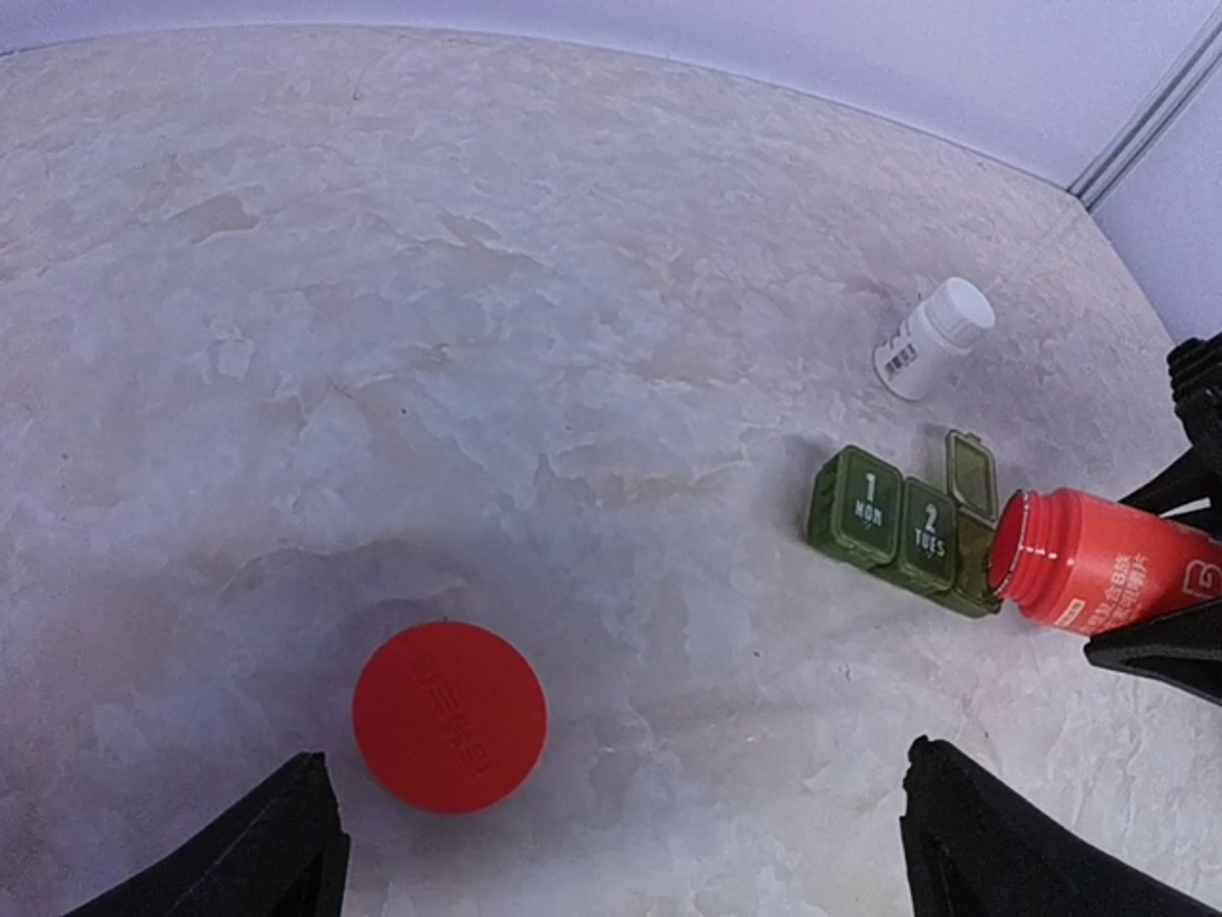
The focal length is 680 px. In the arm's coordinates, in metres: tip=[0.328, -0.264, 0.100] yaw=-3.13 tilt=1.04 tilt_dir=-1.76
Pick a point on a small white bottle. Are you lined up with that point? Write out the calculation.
Small white bottle: at (951, 319)
Where the gripper would land if it went straight down: (514, 810)
Error right in the image: about 0.168 m
Error up in the image: about 0.180 m
Image right, in the arm's axes = (cos(yaw), sin(yaw)) = (cos(-3.13), sin(-3.13)) = (-1.000, -0.012)
Image up, in the arm's axes = (-sin(yaw), cos(yaw)) = (0.012, -1.000)
Move = error right * image right + error up * image up = 0.168 * (-1.000, -0.012) + 0.180 * (0.012, -1.000) = (-0.166, -0.182) m
New position = tip + move = (0.328, -0.264) + (-0.166, -0.182) = (0.162, -0.446) m
Length of the move = sqrt((-0.166)^2 + (-0.182)^2) = 0.246 m
Lined up (within 0.02 m)? 0.246 >= 0.02, so no
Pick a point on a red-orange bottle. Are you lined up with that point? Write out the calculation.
Red-orange bottle: at (1089, 564)
Where the gripper would land if it went straight down: (514, 810)
Error right in the image: about 0.175 m
Error up in the image: about 0.059 m
Image right, in the arm's axes = (cos(yaw), sin(yaw)) = (cos(-3.13), sin(-3.13)) = (-1.000, -0.012)
Image up, in the arm's axes = (-sin(yaw), cos(yaw)) = (0.012, -1.000)
Move = error right * image right + error up * image up = 0.175 * (-1.000, -0.012) + 0.059 * (0.012, -1.000) = (-0.174, -0.061) m
New position = tip + move = (0.328, -0.264) + (-0.174, -0.061) = (0.154, -0.325) m
Length of the move = sqrt((-0.174)^2 + (-0.061)^2) = 0.184 m
Lined up (within 0.02 m)? 0.184 >= 0.02, so no
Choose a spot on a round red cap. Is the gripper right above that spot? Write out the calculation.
Round red cap: at (447, 702)
Where the gripper would land if it went straight down: (514, 810)
Error right in the image: about -0.021 m
Error up in the image: about 0.027 m
Image right, in the arm's axes = (cos(yaw), sin(yaw)) = (cos(-3.13), sin(-3.13)) = (-1.000, -0.012)
Image up, in the arm's axes = (-sin(yaw), cos(yaw)) = (0.012, -1.000)
Move = error right * image right + error up * image up = -0.021 * (-1.000, -0.012) + 0.027 * (0.012, -1.000) = (0.021, -0.027) m
New position = tip + move = (0.328, -0.264) + (0.021, -0.027) = (0.349, -0.291) m
Length of the move = sqrt(0.021^2 + (-0.027)^2) = 0.034 m
Lined up (within 0.02 m)? 0.034 >= 0.02, so no
